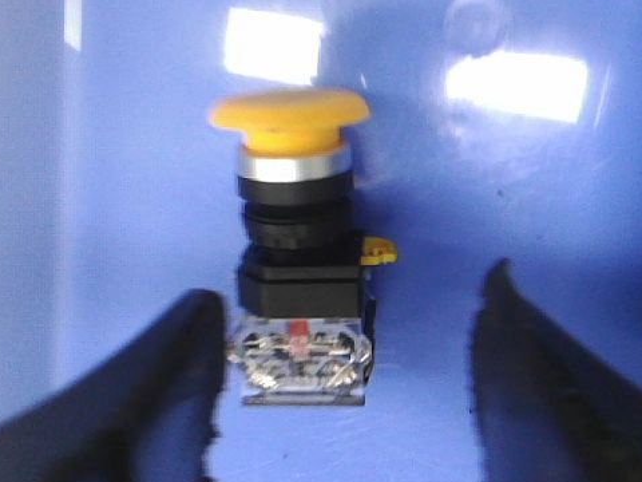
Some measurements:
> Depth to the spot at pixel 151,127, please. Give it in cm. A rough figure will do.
19 centimetres, roughly.
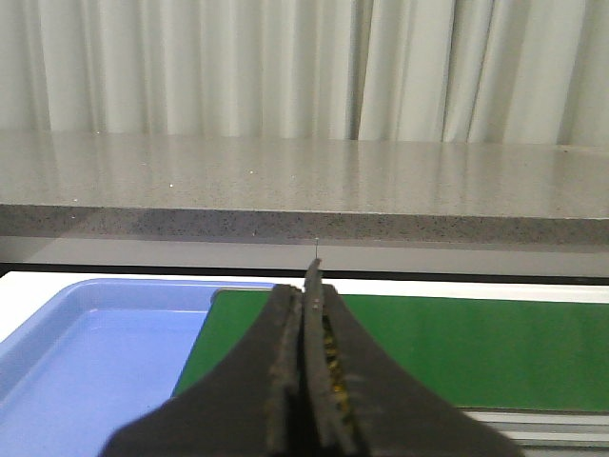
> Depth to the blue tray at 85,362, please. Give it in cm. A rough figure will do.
44 centimetres, roughly.
